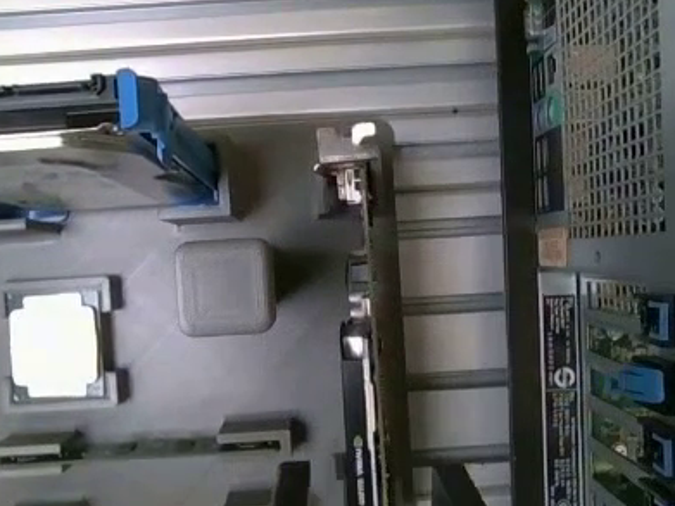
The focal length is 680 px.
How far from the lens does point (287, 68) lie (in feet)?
1.154

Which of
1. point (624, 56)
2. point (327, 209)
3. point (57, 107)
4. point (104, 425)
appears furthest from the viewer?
point (104, 425)

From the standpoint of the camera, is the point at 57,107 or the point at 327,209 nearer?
the point at 57,107

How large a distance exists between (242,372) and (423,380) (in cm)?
9.3

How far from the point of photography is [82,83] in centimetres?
19.5

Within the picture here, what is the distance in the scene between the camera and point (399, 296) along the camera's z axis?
0.350m

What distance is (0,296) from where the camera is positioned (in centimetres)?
33.6

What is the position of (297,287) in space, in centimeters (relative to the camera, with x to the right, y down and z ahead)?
(-2.0, 1.8, 34.3)

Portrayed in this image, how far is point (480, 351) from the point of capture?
35.0 cm

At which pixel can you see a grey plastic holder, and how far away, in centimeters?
(259, 437), 32.0 centimeters

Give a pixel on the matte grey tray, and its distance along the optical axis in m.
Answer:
(287, 387), 0.340 m

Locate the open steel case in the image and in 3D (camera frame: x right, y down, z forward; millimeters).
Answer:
[617,109], at (99, -50, 243)

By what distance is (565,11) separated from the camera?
0.942 ft

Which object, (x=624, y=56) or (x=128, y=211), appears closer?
(x=624, y=56)

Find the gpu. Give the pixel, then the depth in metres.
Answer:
(372, 353), 0.269 metres

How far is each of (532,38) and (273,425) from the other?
223 millimetres

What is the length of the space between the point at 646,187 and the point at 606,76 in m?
0.052

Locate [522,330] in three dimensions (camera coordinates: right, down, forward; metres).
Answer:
(0.091, 0.038, 0.335)

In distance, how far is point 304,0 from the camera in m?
0.352

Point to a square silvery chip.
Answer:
(56,346)

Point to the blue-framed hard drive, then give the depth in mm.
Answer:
(14,144), 197 mm

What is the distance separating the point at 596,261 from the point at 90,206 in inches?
9.03

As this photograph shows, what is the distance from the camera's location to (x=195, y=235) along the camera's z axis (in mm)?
342
